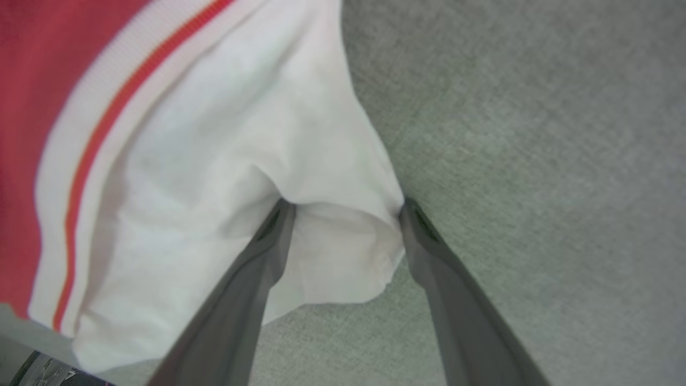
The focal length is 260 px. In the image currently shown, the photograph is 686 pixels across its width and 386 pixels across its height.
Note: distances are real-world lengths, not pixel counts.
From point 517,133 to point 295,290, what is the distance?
0.317 ft

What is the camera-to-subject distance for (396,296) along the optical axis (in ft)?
0.35

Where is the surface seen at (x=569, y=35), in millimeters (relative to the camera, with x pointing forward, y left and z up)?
(67, -61, 42)

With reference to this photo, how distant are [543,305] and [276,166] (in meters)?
0.13

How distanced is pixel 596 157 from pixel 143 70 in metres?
0.14

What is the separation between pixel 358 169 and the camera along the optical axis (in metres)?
0.08

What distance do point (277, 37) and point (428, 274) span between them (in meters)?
0.08

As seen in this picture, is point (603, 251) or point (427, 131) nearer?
point (427, 131)

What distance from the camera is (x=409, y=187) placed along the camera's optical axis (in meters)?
0.08

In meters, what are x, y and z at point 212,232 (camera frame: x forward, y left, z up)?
(0.092, 0.046, -0.015)

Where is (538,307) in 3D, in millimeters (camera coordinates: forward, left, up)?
(111, -86, -51)

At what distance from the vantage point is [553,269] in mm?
101

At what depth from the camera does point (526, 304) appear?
109 millimetres

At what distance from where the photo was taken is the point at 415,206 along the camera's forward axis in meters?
0.09

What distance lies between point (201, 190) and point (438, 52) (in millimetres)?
81

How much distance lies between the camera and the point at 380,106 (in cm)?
7.3

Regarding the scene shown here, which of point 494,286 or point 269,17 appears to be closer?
point 269,17

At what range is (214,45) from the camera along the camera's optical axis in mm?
66

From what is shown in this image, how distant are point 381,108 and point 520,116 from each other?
0.135 feet

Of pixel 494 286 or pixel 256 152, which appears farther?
pixel 494 286

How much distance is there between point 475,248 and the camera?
0.312ft
